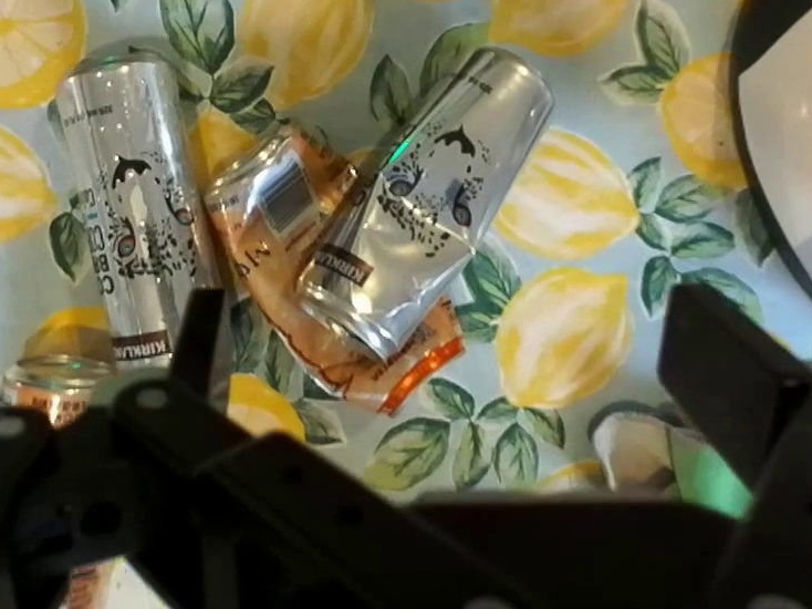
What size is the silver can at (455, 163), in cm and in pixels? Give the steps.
Physical span ≈ 15.0 cm
Opposite edges: (335, 328), (528, 66)
Span in pixels = sqrt((528 - 335)^2 + (328 - 66)^2) = 325 px
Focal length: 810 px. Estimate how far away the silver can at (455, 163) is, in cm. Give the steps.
Distance from the camera = focal length * physical span / span in pixels = 810 * 15.0 / 325 = 37.4 cm
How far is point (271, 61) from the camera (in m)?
0.43
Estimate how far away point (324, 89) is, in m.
0.43
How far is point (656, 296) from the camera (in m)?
0.44
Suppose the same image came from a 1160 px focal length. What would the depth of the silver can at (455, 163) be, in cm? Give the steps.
Distance from the camera = focal length * physical span / span in pixels = 1160 * 15.0 / 325 = 53.5 cm
